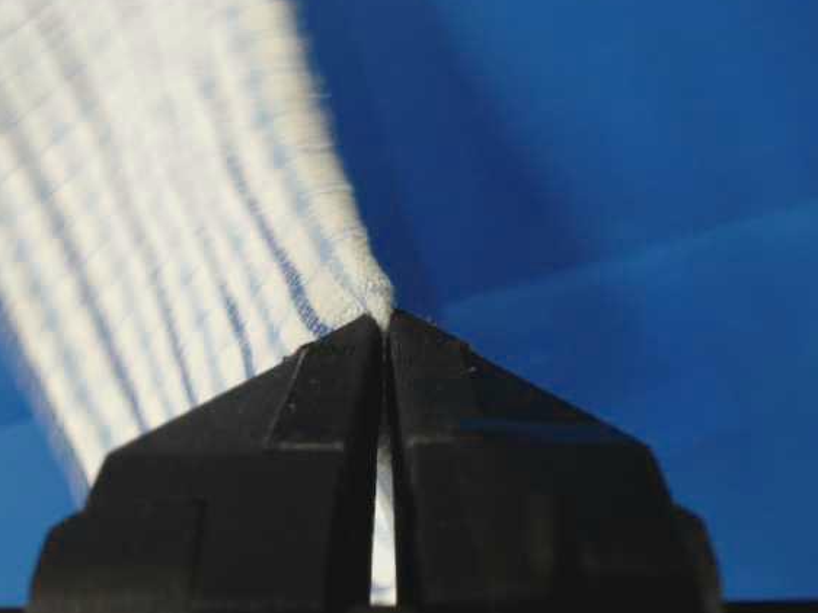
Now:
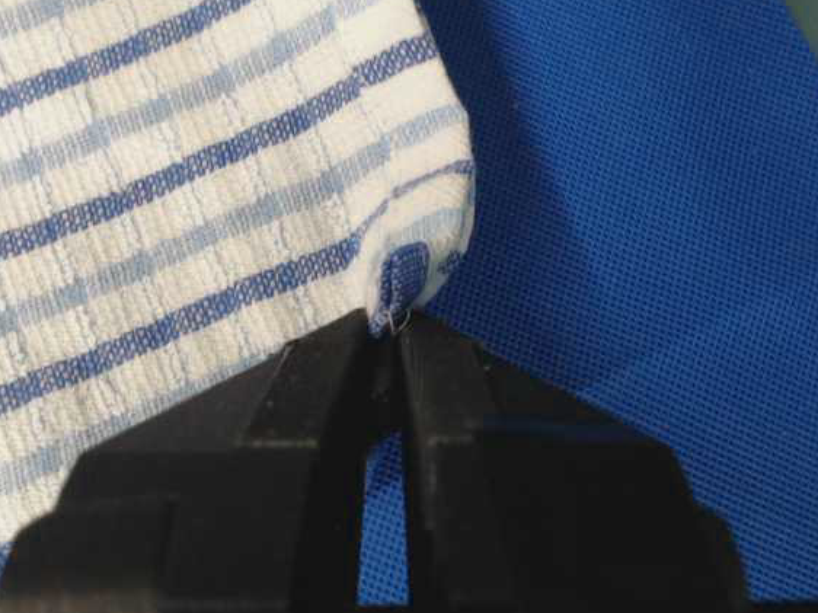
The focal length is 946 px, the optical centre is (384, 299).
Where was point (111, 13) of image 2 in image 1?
out of view
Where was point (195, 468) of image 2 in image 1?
on the gripper
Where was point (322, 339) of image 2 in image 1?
on the gripper
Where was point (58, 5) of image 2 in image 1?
out of view
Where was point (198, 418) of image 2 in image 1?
on the gripper
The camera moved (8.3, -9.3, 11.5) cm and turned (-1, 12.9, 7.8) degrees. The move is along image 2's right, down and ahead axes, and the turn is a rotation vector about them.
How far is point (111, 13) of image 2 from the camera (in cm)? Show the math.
In image 1: out of view, so can't triangulate
Depth: about 18.9 cm
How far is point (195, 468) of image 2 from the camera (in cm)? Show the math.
In image 1: it moves with the camera, so can't triangulate
Depth: about 8.1 cm
